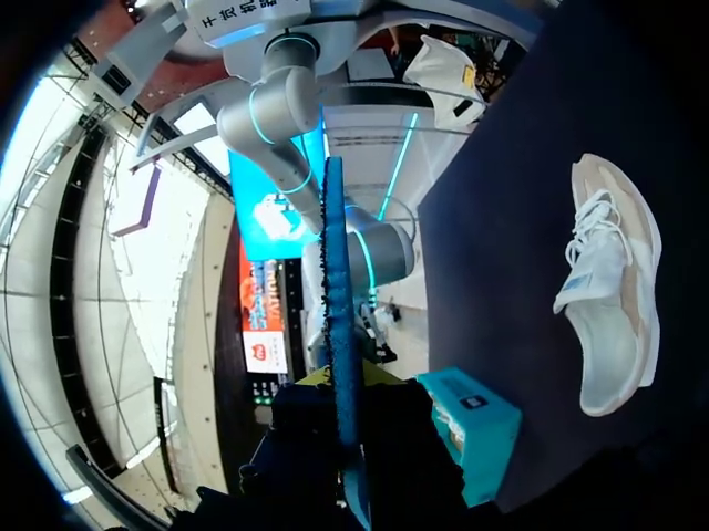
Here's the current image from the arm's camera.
the surface at (396, 75) camera range (centimeters): 132
farther of the surface at (411, 112) and the surface at (204, 215): surface at (204, 215)
the surface at (177, 289) range from camera (centimeters): 451
the surface at (172, 231) depth estimate (centimeters): 403
the surface at (267, 331) range from camera (centimeters): 660
the surface at (461, 403) distance from lens (centimeters): 43
